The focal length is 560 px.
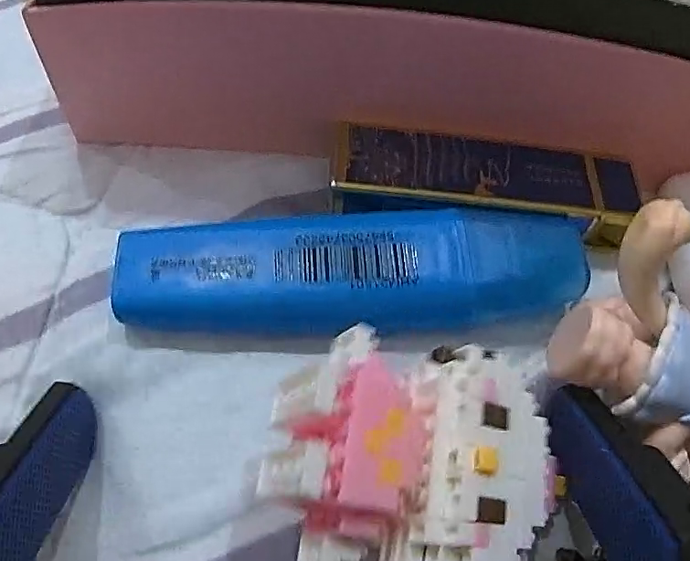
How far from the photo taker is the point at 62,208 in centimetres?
12.7

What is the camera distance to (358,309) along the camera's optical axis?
0.366 ft

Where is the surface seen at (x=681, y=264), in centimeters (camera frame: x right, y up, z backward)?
(8.7, 0.2, -12.7)

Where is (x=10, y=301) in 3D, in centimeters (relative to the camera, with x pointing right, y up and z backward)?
(-7.7, -0.6, -11.4)

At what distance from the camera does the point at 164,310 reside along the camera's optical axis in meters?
0.109

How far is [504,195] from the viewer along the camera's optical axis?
12.5 cm

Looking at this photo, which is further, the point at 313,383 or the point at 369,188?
the point at 369,188

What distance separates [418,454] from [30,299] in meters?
0.091

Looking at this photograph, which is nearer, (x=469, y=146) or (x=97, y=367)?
(x=97, y=367)

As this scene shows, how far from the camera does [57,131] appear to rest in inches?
5.43

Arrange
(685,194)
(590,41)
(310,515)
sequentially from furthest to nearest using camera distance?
(685,194) → (590,41) → (310,515)

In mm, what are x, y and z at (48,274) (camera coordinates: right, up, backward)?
(-69, 0, -118)

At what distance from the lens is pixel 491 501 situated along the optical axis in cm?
8.3

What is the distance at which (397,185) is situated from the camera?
123 millimetres

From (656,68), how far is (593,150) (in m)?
0.029

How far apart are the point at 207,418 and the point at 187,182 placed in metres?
0.059

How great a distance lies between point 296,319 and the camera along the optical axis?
11.2 cm

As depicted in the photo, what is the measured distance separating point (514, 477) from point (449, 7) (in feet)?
0.292

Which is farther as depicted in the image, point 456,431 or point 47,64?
point 47,64

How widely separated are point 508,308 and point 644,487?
50 millimetres

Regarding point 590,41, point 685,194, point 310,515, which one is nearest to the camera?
point 310,515

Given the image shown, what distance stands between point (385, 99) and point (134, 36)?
59 mm

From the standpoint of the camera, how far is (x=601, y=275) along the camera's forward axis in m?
0.131
